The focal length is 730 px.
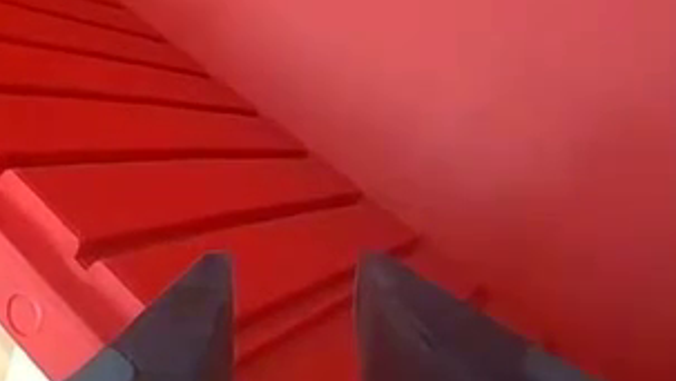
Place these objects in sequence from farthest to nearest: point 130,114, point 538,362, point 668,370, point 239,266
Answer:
1. point 668,370
2. point 130,114
3. point 239,266
4. point 538,362

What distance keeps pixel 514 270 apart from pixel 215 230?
0.492 feet

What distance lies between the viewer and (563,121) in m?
0.290

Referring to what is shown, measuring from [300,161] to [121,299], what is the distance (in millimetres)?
159

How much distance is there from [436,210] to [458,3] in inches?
3.37

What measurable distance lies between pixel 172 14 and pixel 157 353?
0.306 m

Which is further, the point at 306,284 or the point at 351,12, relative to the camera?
the point at 351,12

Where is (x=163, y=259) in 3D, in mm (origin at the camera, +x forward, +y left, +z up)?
(162, 40, -16)

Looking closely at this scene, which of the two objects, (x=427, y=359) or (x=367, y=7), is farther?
(x=367, y=7)

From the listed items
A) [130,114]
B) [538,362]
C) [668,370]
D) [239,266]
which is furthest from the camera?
[668,370]

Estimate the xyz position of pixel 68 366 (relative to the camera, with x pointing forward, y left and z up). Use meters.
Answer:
(0.136, 0.052, -0.034)

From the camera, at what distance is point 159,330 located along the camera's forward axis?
0.076 m

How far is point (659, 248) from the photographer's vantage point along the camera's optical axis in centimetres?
28.1

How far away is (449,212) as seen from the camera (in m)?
0.307

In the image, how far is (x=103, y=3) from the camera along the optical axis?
0.342m

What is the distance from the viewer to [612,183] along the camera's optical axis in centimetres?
28.5

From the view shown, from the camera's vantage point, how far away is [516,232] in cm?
29.8

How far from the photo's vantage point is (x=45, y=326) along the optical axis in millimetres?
138

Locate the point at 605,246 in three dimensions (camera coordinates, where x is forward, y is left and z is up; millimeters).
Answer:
(287, -98, -20)

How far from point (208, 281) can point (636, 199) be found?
0.746 feet

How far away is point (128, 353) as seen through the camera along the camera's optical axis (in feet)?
0.232

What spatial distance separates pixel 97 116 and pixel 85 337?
92 millimetres

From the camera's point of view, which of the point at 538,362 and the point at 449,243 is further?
the point at 449,243
